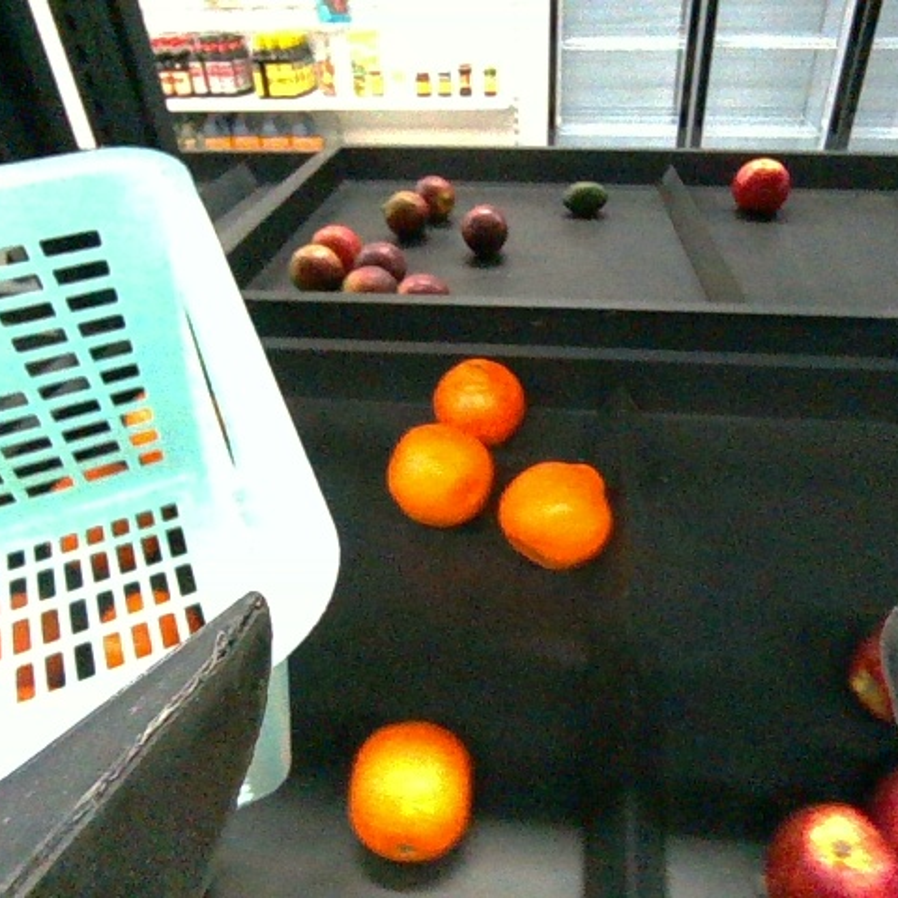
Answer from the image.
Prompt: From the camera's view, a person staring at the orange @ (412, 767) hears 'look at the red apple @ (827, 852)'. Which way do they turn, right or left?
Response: Right

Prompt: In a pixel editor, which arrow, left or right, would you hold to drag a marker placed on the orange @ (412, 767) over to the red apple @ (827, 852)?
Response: Right

